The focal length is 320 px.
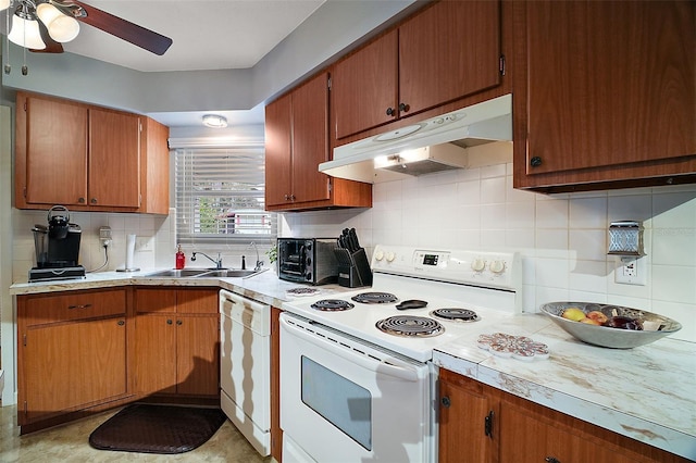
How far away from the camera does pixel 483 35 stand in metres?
1.17

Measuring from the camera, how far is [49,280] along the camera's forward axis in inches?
82.8

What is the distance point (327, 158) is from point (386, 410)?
1.33 m

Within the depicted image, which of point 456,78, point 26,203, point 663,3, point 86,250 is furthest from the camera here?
point 86,250

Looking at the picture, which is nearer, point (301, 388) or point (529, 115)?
point (529, 115)

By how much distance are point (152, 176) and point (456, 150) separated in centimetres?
246

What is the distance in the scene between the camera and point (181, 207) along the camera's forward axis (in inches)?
116

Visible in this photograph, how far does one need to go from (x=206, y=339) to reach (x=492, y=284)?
192cm

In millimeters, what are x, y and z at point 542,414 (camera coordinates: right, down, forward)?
(453, 428, 746)

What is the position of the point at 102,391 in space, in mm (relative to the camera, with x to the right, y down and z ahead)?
(-1681, 1099, 2191)

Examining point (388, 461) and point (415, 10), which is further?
point (415, 10)

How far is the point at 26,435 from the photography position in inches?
78.7

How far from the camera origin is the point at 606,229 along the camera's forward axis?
115 centimetres

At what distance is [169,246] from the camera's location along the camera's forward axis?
114 inches

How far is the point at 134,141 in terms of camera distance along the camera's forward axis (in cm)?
255

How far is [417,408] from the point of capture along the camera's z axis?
36.8 inches

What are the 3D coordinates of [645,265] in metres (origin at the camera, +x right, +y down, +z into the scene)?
(0.99, 0.11, 1.07)

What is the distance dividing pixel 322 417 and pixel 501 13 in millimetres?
1653

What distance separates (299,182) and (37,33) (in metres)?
1.39

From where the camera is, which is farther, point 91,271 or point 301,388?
point 91,271

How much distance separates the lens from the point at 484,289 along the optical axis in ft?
4.53

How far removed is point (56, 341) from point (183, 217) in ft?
4.16

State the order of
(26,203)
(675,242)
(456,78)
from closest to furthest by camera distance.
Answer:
(675,242)
(456,78)
(26,203)
